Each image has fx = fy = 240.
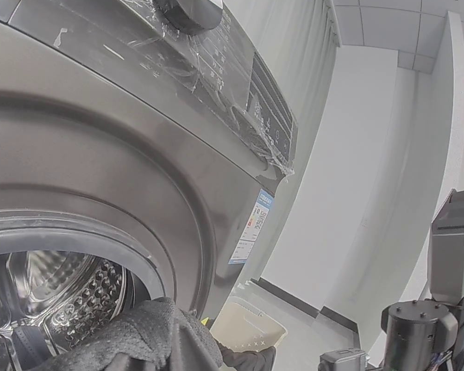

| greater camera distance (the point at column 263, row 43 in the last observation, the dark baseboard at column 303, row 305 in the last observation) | the dark baseboard at column 303, row 305 in the last observation |
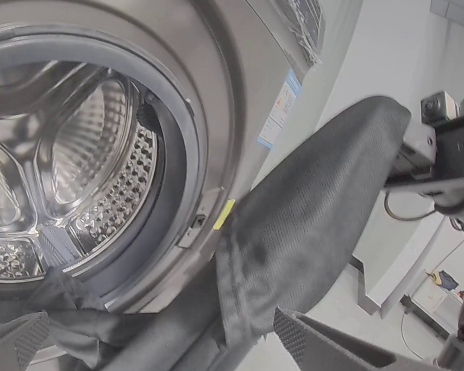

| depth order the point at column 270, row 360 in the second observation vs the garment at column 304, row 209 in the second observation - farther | the point at column 270, row 360 in the second observation |
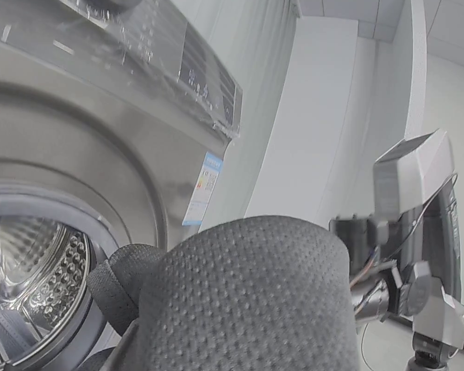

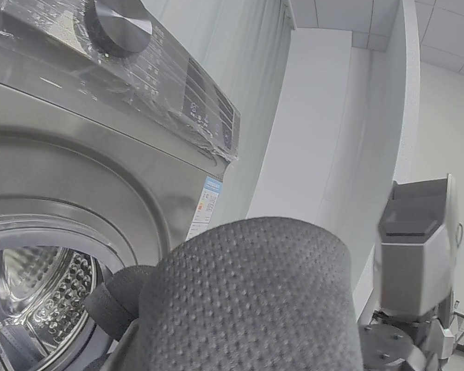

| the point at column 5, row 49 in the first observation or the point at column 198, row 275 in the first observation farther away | the point at column 198, row 275 in the first observation |
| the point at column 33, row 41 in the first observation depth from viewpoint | 7.7 cm |
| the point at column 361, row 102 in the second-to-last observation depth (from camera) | 259.5 cm |
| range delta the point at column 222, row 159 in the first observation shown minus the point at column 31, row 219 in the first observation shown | 12.9 cm |
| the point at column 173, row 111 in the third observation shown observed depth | 25.1 cm |
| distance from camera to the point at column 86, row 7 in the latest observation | 12.6 cm |
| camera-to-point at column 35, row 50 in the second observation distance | 9.4 cm |
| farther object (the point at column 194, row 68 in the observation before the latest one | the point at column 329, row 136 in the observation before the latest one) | the point at column 329, row 136 in the observation before the latest one |
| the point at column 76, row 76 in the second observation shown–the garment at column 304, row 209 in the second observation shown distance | 42.9 cm |
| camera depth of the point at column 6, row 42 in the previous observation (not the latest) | 8.7 cm |
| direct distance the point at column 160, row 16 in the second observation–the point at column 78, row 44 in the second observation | 7.1 cm |
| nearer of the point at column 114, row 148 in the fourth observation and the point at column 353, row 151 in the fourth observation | the point at column 114, row 148 in the fourth observation |
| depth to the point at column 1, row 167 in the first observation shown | 8.9 cm |
